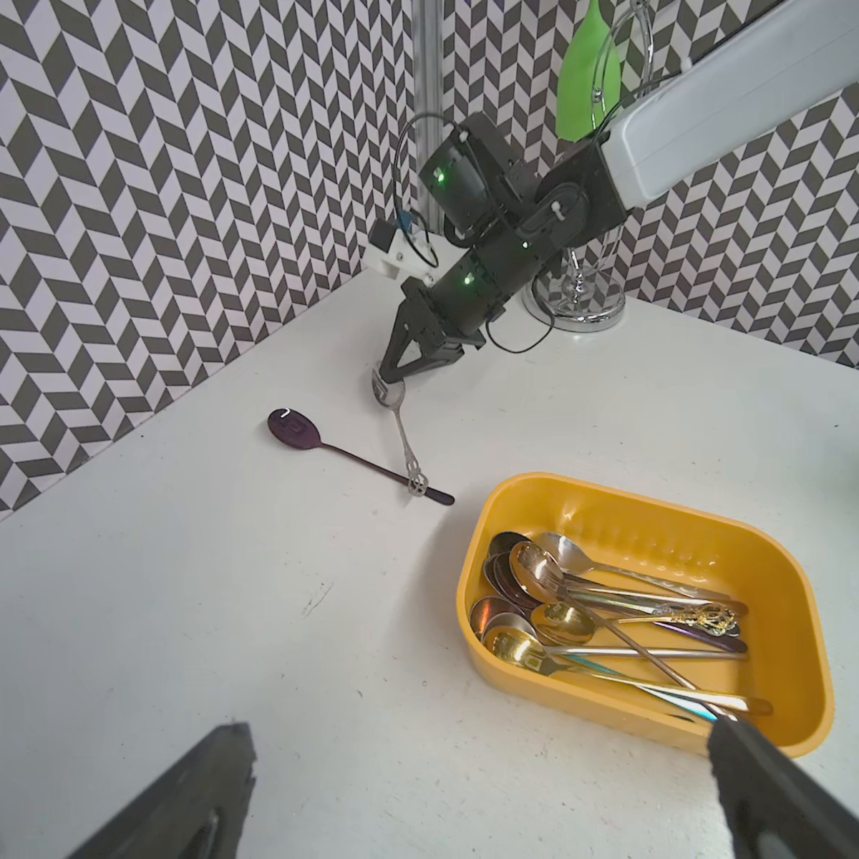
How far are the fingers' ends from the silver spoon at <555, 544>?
32.9 cm
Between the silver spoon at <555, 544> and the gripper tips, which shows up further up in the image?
the silver spoon at <555, 544>
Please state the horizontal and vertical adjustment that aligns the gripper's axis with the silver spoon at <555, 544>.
9.3 cm to the right; 16.1 cm down
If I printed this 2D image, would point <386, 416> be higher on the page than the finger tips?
yes
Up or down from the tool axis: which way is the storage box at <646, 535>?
down
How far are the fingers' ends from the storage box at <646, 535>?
36.2 cm
